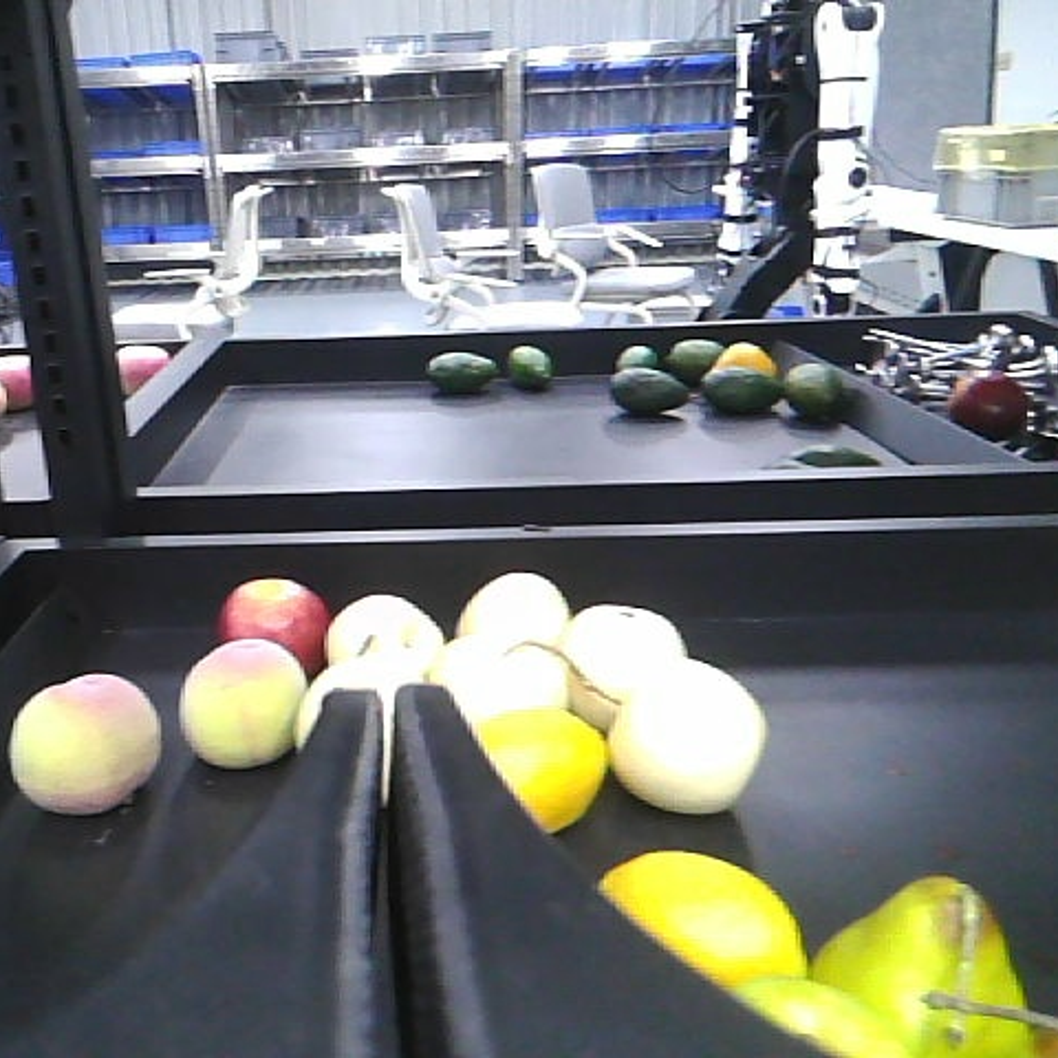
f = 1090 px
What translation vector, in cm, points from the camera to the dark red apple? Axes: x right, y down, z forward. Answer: [-7.3, 7.4, 72.2]
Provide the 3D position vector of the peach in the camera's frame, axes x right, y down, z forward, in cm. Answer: [-15.8, 13.1, 59.5]
